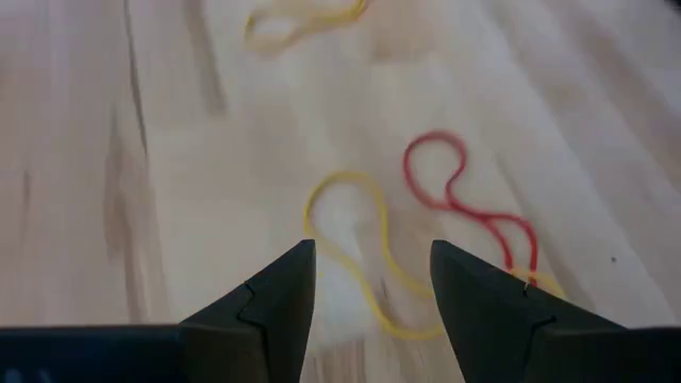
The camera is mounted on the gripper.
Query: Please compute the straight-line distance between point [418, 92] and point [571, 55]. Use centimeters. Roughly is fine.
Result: Close to 11 centimeters.
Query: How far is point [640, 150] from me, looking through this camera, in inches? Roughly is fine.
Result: Point [640, 150] sits about 8 inches away.
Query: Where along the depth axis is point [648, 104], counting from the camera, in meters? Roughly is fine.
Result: Close to 0.21 meters.
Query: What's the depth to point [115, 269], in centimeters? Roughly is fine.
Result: Point [115, 269] sits about 16 centimeters away.
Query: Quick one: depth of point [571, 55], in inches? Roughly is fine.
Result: It's about 9 inches away.
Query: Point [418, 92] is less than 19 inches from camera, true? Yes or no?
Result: Yes.
